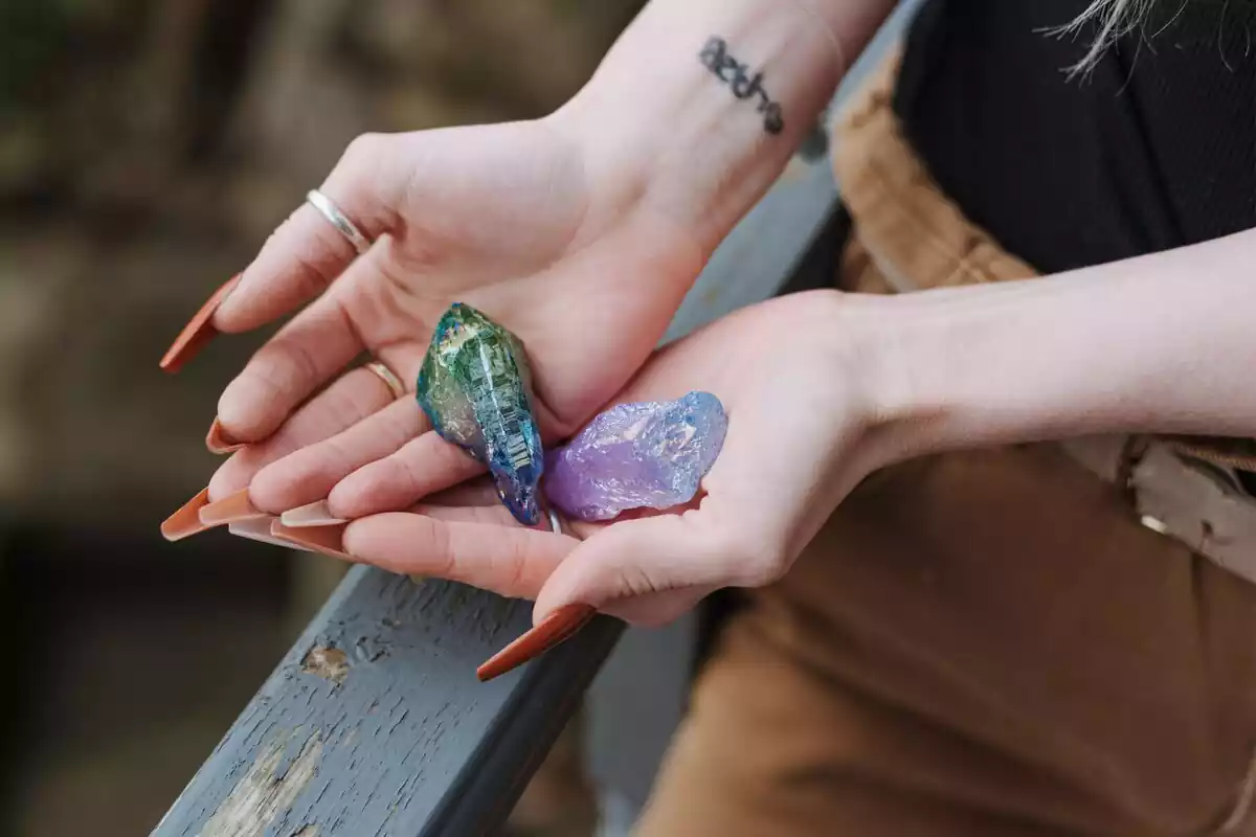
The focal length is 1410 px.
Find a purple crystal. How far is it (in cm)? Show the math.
Position in the image: (636, 457)
Endpoints: (545, 495), (727, 420)
Apparent size = √((727 - 545)² + (495 - 420)²) = 197 px
Real size ≈ 6.2 cm
Depth = focal length × real size / apparent size = 1410 × 6.2 / 197 = 44.4 cm
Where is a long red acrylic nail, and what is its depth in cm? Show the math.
Position in the image: (538, 640)
Endpoints: (477, 677), (595, 608)
Apparent size = √((595 - 477)² + (677 - 608)²) = 137 px
Real size ≈ 3.7 cm
Depth = focal length × real size / apparent size = 1410 × 3.7 / 137 = 38.1 cm
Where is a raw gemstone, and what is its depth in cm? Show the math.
Position in the image: (486, 403)
Endpoints: (448, 310), (534, 523)
Apparent size = √((534 - 448)² + (523 - 310)²) = 230 px
Real size ≈ 7.2 cm
Depth = focal length × real size / apparent size = 1410 × 7.2 / 230 = 44.1 cm
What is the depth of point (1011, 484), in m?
0.468
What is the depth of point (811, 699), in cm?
49.4
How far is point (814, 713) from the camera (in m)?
0.492
